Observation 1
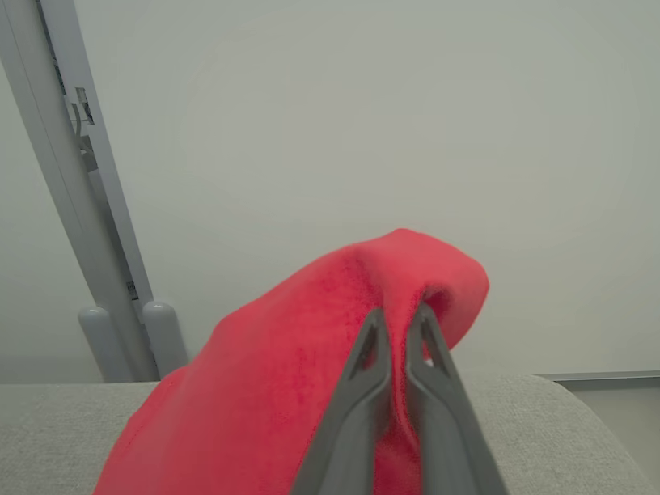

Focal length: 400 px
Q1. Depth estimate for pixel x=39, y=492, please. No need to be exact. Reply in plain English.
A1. It's 0.22 meters away.

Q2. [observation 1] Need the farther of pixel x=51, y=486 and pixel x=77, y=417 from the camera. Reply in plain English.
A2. Pixel x=77, y=417 sits farther back.

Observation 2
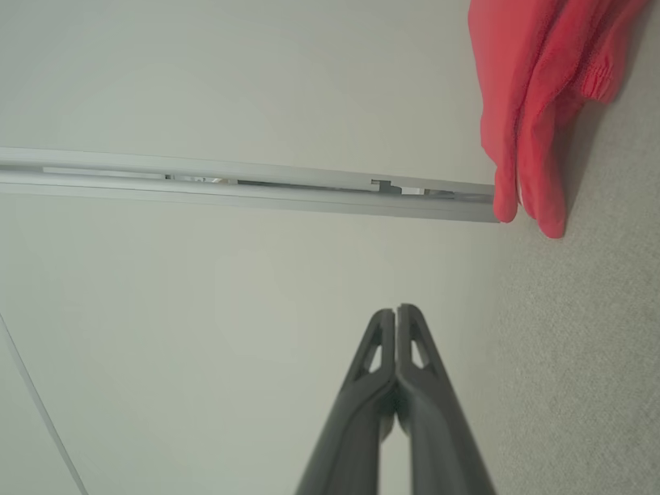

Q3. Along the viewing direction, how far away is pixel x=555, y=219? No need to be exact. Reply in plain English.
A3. Somewhere near 0.26 meters.

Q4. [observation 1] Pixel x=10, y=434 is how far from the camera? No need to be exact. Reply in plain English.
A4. Estimated at 0.26 meters.

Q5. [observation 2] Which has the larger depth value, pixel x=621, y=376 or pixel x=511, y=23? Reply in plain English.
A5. Pixel x=511, y=23 is further away.

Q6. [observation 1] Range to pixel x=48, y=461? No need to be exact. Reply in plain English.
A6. Around 0.24 meters.

